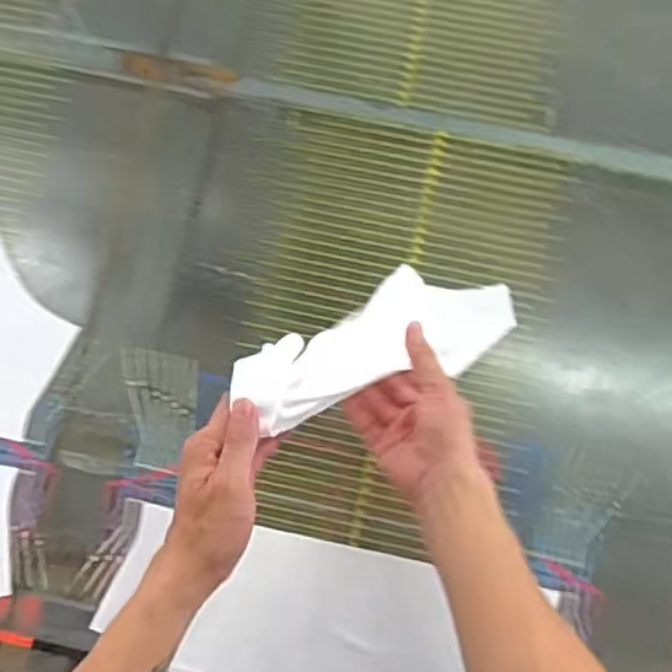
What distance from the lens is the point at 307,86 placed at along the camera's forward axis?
2.545 feet

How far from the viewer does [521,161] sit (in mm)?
726

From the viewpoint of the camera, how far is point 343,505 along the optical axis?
679 mm

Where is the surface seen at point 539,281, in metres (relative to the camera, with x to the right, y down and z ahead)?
(0.188, -0.049, 0.713)

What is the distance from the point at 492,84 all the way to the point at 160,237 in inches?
13.68

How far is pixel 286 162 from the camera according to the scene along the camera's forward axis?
76.1 cm

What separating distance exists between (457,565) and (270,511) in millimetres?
203

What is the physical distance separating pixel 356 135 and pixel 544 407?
1.035 feet

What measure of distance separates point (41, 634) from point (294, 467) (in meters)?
0.270

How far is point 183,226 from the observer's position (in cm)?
76.8

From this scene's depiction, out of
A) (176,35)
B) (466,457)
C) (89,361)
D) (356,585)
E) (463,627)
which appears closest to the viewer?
(463,627)

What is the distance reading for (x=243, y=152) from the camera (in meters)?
0.765

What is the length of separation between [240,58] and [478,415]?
452 millimetres

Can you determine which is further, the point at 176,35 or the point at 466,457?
the point at 176,35

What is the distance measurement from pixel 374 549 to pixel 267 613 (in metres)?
0.107

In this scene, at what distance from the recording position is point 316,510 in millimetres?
675

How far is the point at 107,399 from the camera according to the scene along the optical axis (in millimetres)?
719

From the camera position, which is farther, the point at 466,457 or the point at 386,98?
the point at 386,98

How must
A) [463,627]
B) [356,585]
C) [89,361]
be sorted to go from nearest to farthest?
1. [463,627]
2. [356,585]
3. [89,361]

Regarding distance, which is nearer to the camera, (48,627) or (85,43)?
(48,627)

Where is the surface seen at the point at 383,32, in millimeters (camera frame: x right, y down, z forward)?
(48, -295, 780)

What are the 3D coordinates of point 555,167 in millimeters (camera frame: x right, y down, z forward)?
(204, -154, 723)

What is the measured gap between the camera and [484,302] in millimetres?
709
